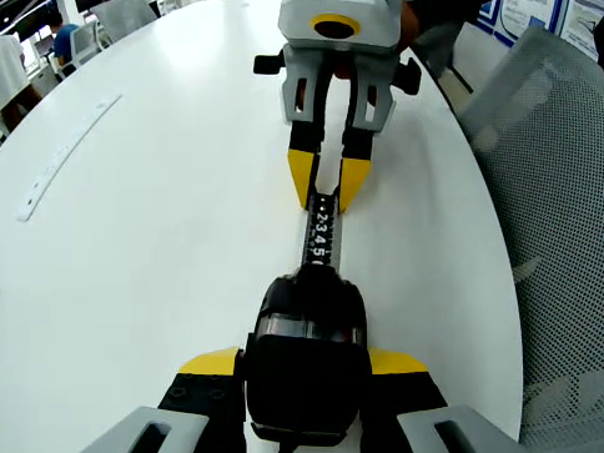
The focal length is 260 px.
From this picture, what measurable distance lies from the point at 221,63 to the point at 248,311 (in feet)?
1.48

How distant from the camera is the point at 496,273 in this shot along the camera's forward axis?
185 mm

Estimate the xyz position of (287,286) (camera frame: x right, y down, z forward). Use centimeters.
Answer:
(-0.6, 2.3, 10.0)

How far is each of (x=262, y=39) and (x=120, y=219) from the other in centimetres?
50.6

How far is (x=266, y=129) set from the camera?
0.29 meters

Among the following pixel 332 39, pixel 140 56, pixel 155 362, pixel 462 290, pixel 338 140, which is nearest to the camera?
pixel 332 39

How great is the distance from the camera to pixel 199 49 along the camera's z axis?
19.06 inches

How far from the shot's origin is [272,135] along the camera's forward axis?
280 millimetres

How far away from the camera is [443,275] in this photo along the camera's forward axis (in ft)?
0.62

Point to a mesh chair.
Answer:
(580, 256)

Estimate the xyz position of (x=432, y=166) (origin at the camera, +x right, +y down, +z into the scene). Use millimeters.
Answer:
(138, -63, 253)

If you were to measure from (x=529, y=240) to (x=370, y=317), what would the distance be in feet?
0.63

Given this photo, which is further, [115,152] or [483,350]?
[115,152]

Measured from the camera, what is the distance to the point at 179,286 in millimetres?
187

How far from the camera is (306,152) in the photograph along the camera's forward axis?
0.20 m

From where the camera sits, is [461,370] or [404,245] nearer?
[461,370]

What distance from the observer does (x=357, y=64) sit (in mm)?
165

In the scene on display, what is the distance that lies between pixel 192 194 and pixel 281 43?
16.97 inches
